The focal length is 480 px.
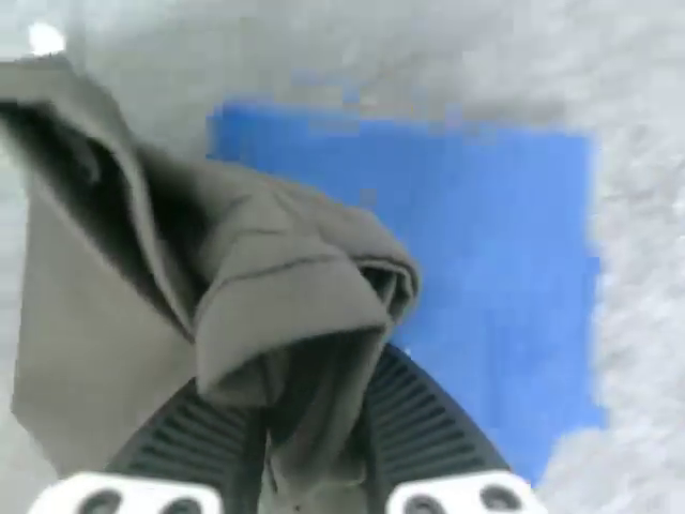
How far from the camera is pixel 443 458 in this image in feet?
0.28

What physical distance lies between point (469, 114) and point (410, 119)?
0.03 meters

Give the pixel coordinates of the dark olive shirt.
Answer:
[215, 290]

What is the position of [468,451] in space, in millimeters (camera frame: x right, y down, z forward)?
(23, 35, 86)

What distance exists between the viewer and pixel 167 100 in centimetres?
19.8

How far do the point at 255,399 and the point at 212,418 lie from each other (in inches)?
0.44

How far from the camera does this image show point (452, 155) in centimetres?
20.1

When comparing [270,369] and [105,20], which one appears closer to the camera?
[270,369]

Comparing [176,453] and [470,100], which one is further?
[470,100]

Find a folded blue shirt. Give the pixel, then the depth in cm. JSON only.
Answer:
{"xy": [492, 258], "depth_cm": 20.2}

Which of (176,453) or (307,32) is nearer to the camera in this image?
(176,453)

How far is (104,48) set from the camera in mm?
194

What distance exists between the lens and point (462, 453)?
0.09 metres

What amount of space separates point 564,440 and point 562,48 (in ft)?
0.58

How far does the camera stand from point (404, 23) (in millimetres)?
211

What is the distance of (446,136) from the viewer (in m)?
0.20

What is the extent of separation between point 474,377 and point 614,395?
7.9 centimetres

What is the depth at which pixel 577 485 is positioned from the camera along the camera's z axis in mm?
223

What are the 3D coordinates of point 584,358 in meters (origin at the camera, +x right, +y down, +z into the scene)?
(0.106, 0.045, 0.210)
